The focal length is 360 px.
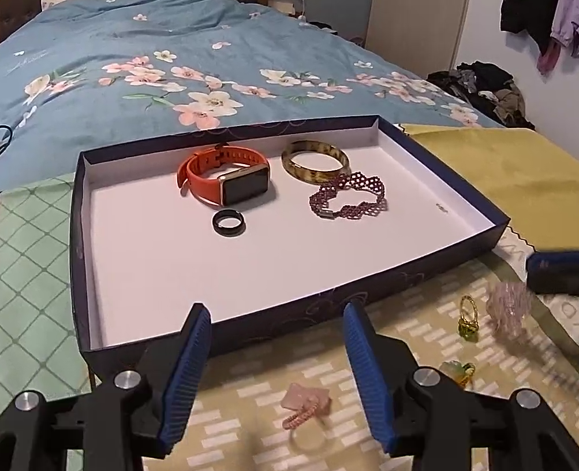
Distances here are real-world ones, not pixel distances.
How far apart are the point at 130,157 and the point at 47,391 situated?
19.8 cm

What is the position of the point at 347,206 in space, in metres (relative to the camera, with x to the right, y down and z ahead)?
(0.047, -0.023, 0.282)

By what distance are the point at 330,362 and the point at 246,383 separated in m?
0.046

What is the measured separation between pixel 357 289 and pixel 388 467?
0.096 m

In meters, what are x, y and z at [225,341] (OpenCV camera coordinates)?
(-0.031, 0.052, 0.167)

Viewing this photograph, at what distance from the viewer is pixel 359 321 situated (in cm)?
10.8

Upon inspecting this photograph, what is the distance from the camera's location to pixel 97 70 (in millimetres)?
606

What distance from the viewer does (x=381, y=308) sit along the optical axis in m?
0.212

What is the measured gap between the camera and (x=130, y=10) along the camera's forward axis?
137.1cm

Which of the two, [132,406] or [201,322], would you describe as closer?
[132,406]

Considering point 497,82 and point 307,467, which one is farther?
point 497,82

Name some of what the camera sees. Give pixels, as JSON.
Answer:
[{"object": "pink ring", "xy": [305, 411]}]

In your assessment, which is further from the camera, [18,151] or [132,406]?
[18,151]

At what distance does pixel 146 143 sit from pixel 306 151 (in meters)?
0.153

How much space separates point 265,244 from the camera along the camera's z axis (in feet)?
0.789

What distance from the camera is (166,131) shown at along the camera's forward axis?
466 millimetres

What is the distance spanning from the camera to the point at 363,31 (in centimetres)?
245.1

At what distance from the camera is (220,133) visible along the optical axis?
0.981ft
